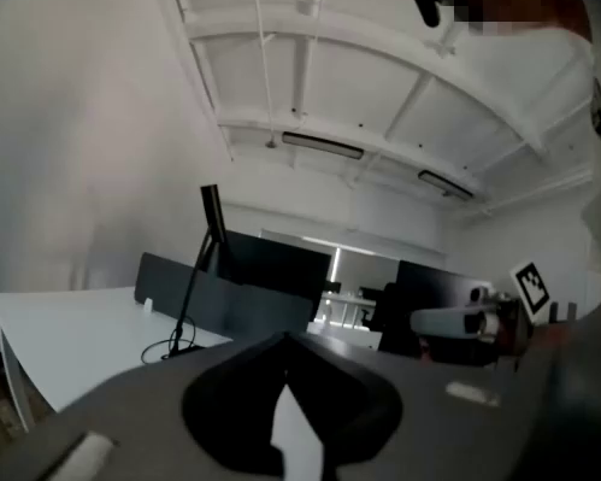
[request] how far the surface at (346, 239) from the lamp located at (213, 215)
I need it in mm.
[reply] 3616 mm
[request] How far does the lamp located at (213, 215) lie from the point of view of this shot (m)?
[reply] 0.437 m
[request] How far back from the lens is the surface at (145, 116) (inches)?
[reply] 46.6 in
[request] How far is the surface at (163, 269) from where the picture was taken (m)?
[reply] 0.663 m
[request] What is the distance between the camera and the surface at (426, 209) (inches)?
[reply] 158.1 in
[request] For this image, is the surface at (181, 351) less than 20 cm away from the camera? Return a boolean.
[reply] false
